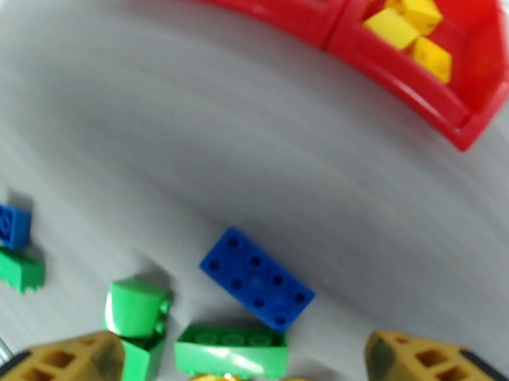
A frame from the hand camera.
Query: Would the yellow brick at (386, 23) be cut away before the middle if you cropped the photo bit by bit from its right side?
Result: yes
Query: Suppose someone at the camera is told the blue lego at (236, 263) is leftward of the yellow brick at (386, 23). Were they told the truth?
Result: yes
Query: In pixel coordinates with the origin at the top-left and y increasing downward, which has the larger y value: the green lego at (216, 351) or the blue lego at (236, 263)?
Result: the green lego
